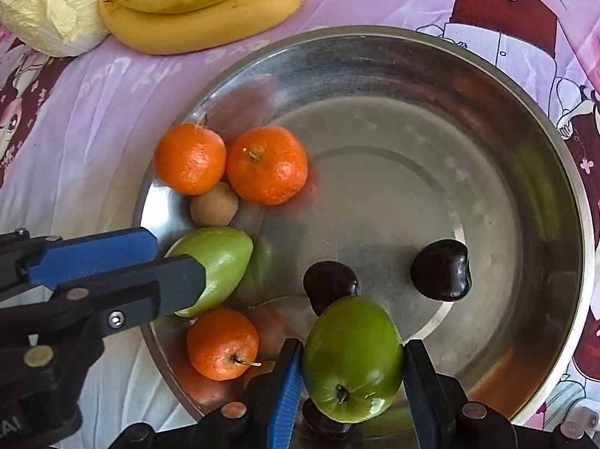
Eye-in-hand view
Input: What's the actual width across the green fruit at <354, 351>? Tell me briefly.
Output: Width-wise, the green fruit at <354, 351> comes in at 3.5cm.
